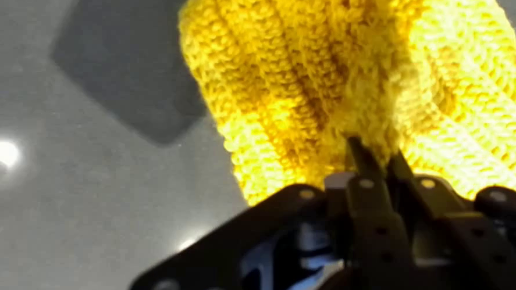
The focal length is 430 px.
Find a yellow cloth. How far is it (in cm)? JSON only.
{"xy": [350, 40], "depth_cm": 17.5}
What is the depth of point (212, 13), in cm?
18.1
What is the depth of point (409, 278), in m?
0.082
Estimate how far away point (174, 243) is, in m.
0.280
